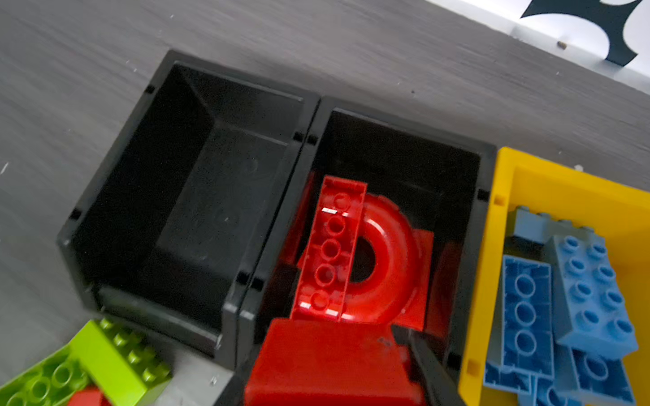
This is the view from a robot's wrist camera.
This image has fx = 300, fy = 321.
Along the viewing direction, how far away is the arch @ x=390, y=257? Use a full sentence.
The arch @ x=390, y=257 sits 207 millimeters from the camera.
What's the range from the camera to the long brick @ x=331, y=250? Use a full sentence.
From the lens, the long brick @ x=331, y=250 is about 207 millimeters away.
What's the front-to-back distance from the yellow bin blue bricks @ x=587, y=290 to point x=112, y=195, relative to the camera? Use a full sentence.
Subtracting the depth of the yellow bin blue bricks @ x=587, y=290 from that of point x=112, y=195 gives 32 millimeters.
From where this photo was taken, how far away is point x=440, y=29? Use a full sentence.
The range from the camera to point x=440, y=29 is 313 millimeters.
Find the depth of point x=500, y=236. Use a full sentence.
The distance from the camera to point x=500, y=236 comes out to 172 millimeters.
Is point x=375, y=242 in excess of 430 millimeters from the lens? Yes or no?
no
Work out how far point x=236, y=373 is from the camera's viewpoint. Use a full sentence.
Point x=236, y=373 appears at a camera distance of 83 millimeters.
